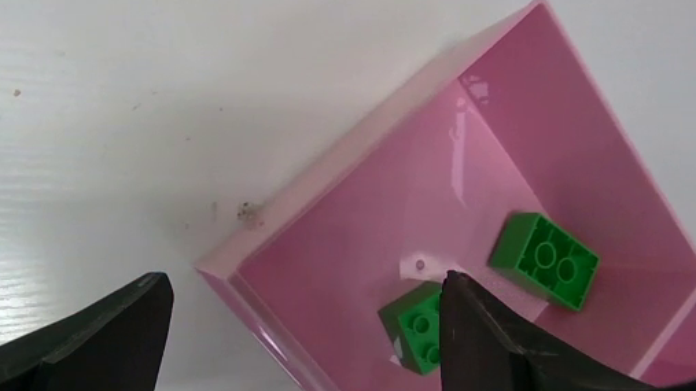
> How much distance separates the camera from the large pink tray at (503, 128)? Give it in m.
About 0.277 meters from the camera.
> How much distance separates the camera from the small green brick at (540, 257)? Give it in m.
About 0.271 meters from the camera.
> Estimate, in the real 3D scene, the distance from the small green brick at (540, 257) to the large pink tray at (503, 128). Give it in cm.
I get 6.8 centimeters.
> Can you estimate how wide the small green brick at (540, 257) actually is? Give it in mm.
My estimate is 35 millimeters.
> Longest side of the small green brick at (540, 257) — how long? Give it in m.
It's 0.053 meters long.
